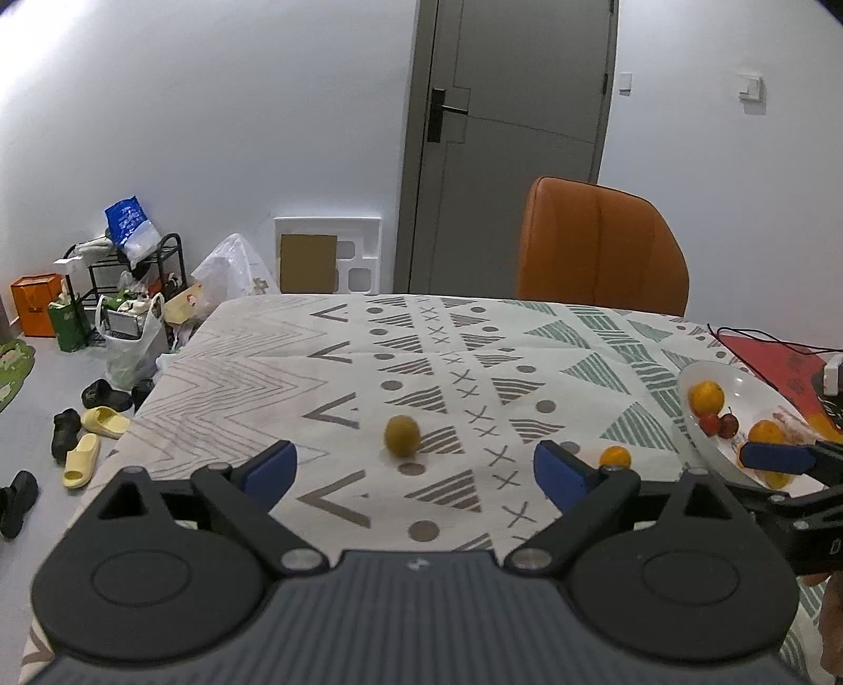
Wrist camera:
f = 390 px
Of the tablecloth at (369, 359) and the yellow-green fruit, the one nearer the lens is the yellow-green fruit.
